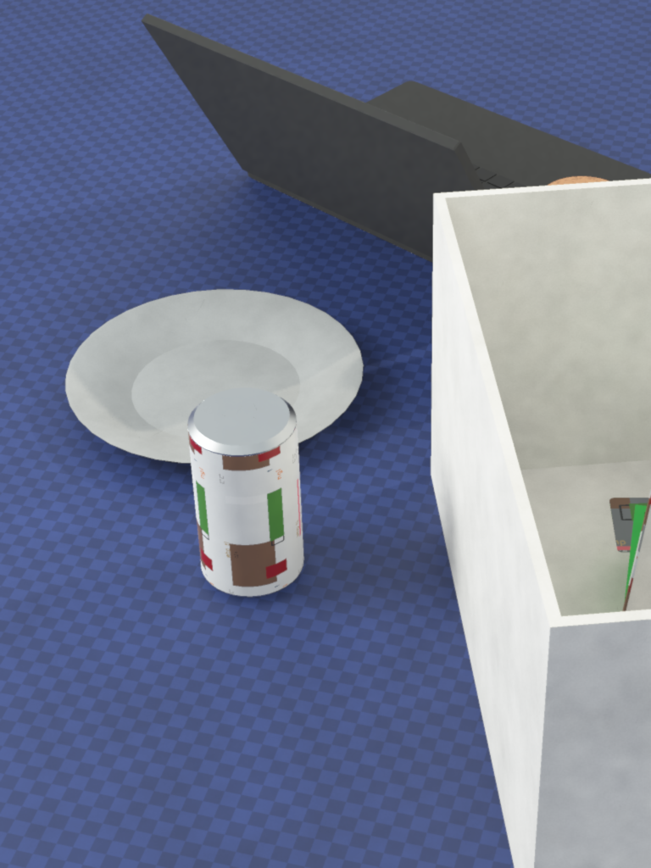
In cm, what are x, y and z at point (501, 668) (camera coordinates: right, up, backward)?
(9.3, -12.4, -92.4)

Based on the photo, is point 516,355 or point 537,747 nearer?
point 537,747

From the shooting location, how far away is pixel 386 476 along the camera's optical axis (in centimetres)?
119.6

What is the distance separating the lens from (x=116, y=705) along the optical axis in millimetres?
1034

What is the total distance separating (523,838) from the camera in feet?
2.921

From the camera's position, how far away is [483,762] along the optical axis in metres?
0.991

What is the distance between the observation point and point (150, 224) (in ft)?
4.832

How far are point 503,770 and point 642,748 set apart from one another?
146 mm

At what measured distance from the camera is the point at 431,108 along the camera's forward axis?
1597mm

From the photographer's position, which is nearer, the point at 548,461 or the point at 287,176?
the point at 548,461

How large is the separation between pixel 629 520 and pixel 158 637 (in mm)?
318

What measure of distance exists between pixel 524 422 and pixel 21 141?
647mm

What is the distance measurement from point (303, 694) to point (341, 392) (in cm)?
28.2

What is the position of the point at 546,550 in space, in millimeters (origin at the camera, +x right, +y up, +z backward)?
(142, -75, -1127)

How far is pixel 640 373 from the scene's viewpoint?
3.778 ft

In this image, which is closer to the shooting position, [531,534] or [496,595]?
[531,534]

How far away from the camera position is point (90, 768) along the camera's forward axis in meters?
0.996
